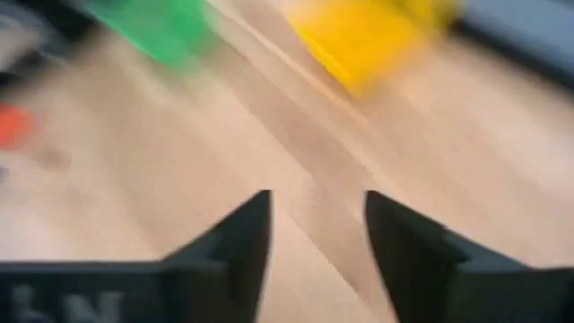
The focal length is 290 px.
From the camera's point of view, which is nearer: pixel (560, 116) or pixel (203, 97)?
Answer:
Pixel (560, 116)
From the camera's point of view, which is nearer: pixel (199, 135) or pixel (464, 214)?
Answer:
Pixel (464, 214)
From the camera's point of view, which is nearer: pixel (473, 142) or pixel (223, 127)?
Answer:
Pixel (473, 142)
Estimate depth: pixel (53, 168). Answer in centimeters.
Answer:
38.8 centimetres
